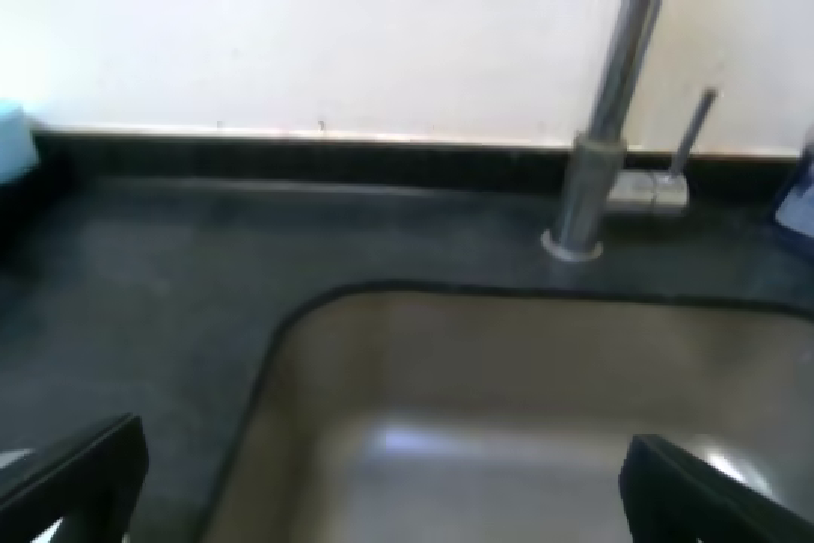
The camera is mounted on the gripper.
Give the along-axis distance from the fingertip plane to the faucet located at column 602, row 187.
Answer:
Approximately 28.5 cm.
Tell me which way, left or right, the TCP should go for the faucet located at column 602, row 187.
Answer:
Right.
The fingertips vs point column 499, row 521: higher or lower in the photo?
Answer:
Higher.
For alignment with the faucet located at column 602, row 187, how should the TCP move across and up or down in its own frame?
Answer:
15.6 cm right / 3.9 cm down.
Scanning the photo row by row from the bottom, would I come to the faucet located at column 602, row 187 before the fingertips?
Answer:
No.
